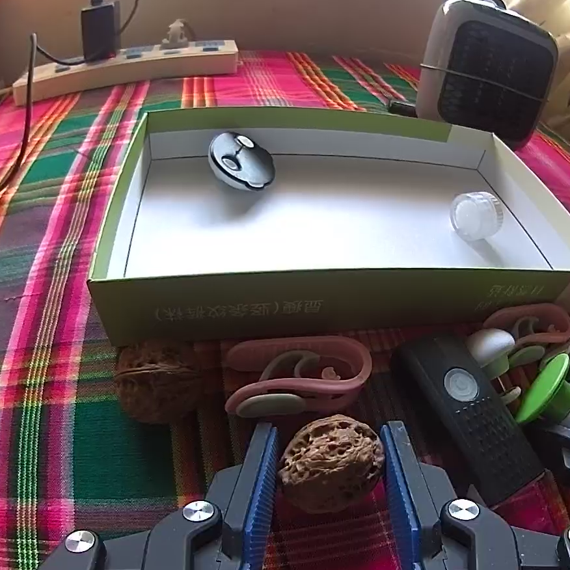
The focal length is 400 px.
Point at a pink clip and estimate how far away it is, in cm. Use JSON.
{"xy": [297, 375], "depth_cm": 13.1}
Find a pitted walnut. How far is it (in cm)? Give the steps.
Location: (332, 462)
Edge pixels: (281, 489), (379, 440)
Apparent span = √((379 - 281)² + (489 - 440)²) = 110 px
Physical span ≈ 3.0 cm
Distance = focal length × physical span / apparent span = 400 × 3.0 / 110 = 10.9 cm
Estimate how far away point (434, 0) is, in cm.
42.8
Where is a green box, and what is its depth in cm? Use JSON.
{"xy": [341, 297], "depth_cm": 14.2}
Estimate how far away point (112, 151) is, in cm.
22.4
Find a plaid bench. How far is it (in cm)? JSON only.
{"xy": [3, 384], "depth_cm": 11.9}
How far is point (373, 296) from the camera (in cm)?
14.5
